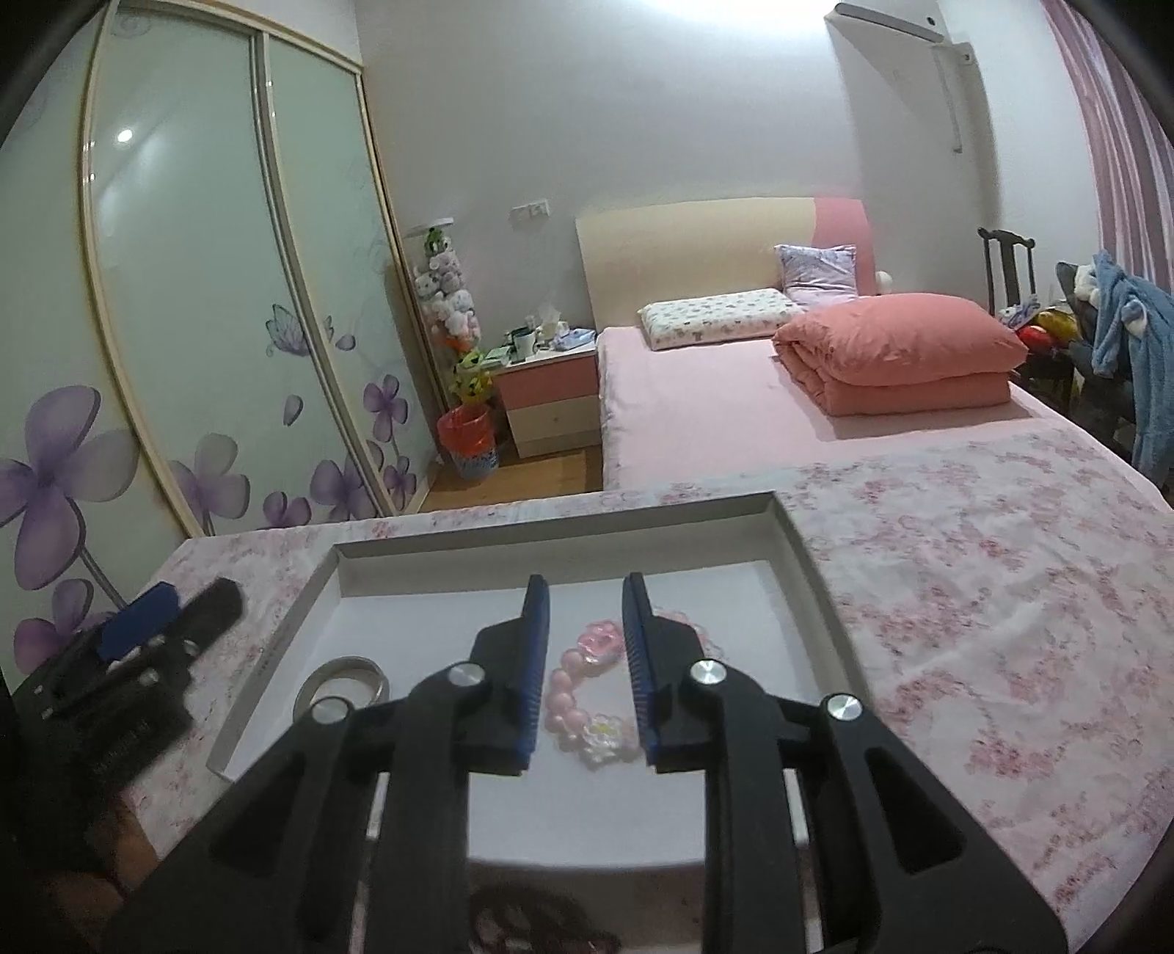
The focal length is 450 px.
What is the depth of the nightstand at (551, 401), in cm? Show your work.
Actual size ≈ 46.6 cm
Opposite edges: (542, 352), (561, 450)
Size in the image = √((561 - 542)² + (450 - 352)²) = 100 px
Depth = focal length × actual size / size in the image = 450 × 46.6 / 100 = 209.7 cm
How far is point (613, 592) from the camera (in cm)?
27.3
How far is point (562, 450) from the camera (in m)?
2.118
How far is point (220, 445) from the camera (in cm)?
89.9
